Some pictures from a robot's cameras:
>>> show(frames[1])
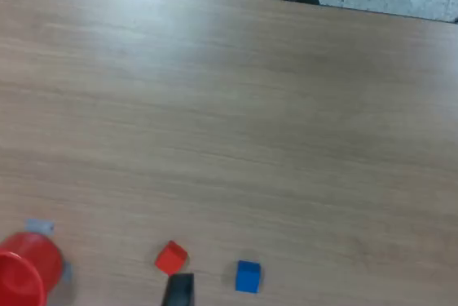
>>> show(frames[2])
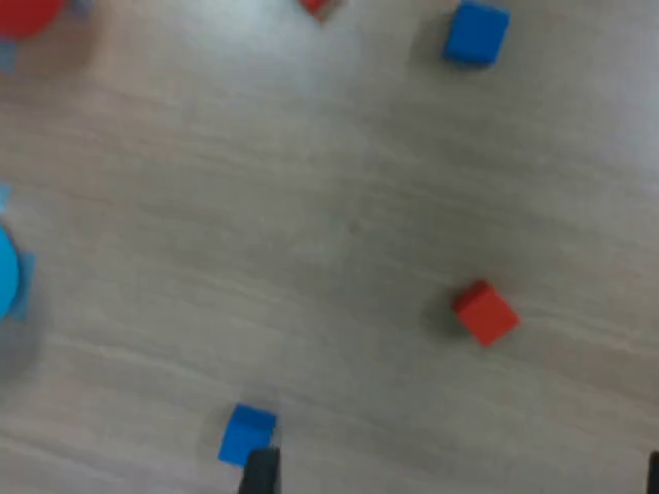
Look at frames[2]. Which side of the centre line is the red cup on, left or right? Left.
